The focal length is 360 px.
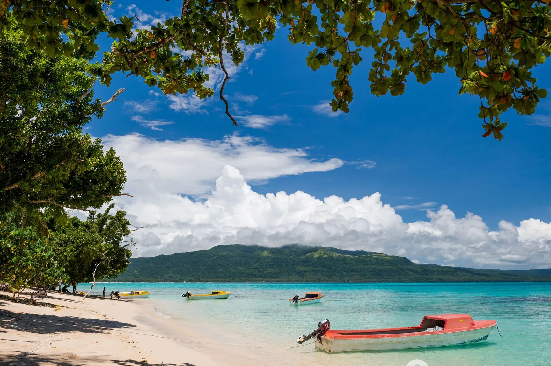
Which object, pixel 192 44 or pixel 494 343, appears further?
pixel 494 343

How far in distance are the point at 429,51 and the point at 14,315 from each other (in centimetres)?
1644

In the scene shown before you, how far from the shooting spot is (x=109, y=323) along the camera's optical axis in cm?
1754

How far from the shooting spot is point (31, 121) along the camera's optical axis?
1077cm

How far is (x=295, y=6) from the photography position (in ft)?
12.5

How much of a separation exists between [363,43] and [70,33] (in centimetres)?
363

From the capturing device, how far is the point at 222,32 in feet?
17.7

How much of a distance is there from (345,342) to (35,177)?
38.7 feet

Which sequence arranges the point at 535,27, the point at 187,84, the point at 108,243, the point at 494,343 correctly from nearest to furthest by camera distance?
the point at 535,27
the point at 187,84
the point at 494,343
the point at 108,243

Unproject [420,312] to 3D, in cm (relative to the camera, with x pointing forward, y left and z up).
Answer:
(3474, -1424, -1272)

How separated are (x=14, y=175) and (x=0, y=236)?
10.00 ft

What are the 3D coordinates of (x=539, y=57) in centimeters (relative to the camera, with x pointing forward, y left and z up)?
(330, -246, 117)

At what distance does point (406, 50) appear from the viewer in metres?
4.43

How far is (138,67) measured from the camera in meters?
6.01

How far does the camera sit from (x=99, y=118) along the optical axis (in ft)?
42.8

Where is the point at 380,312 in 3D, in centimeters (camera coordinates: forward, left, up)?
(3617, -1069, -1316)

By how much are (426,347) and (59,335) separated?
44.9 feet

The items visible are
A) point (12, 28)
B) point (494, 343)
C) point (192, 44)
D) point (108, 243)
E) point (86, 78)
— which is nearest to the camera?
point (192, 44)

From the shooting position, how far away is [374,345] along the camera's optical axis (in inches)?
553

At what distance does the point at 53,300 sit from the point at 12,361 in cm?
2211

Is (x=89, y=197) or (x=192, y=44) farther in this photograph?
(x=89, y=197)

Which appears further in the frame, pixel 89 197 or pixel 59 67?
pixel 89 197

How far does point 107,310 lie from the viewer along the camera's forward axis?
2791 cm
